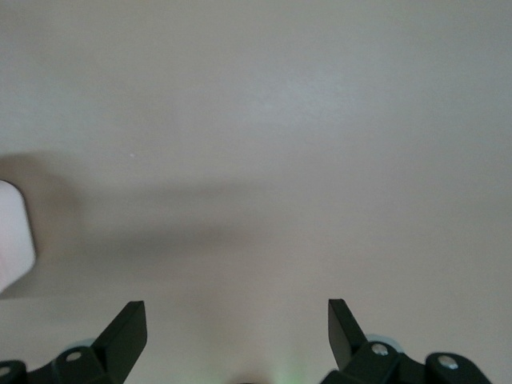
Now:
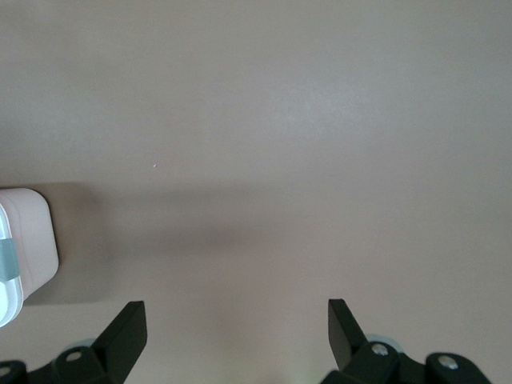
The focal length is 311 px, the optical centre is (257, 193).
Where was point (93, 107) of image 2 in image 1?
[66, 95]
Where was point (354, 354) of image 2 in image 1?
on the gripper
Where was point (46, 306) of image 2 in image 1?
[23, 299]
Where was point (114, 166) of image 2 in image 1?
[90, 155]
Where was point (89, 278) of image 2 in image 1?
[67, 270]
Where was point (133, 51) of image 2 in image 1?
[107, 38]
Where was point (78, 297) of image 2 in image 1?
[56, 289]
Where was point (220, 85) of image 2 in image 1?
[197, 73]
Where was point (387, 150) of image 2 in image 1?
[362, 138]
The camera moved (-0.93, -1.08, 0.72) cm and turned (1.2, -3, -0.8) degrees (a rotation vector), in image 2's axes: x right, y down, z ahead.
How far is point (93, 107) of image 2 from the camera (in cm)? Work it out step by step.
Same point in image 1: (66, 95)
Lens distortion: small
With the camera's turn undone = (66, 95) rotated by (-1.2, 3, 0.8) degrees = (90, 102)
Disparity in y = 102 - 107 = -5 px, too small to triangulate
Depth by eye ≈ 58.2 cm
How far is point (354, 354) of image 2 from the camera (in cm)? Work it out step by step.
Same point in image 1: it moves with the camera, so can't triangulate
Depth by eye ≈ 11.3 cm
